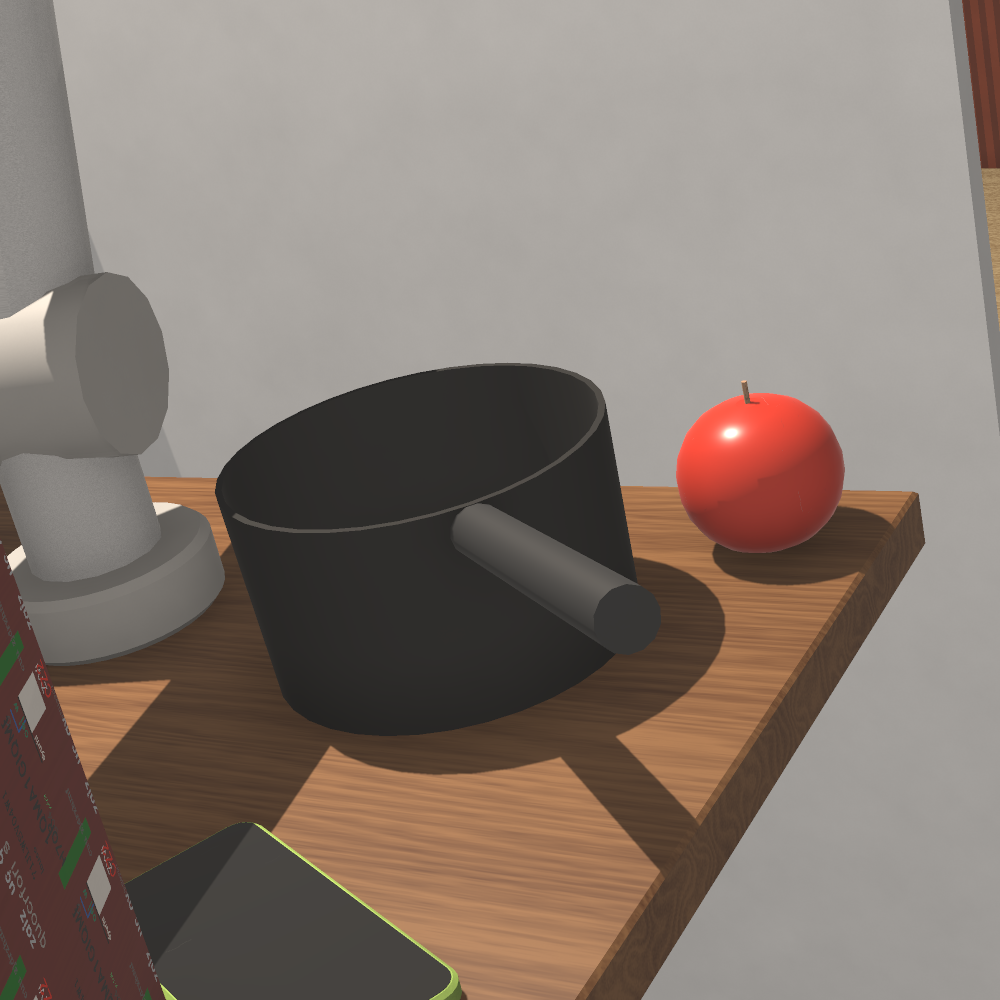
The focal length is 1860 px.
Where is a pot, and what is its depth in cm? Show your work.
Pixel: (419, 581)
Opposite edges: (252, 603), (622, 498)
Apparent size = √((622 − 252)² + (603 − 498)²) = 385 px
Real size ≈ 16.1 cm
Distance from the camera = focal length × real size / apparent size = 1860 × 16.1 / 385 = 77.8 cm
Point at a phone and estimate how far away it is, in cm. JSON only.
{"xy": [273, 929], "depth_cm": 64.3}
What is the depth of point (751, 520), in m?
0.805
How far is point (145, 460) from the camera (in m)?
1.242
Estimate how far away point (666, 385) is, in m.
1.022
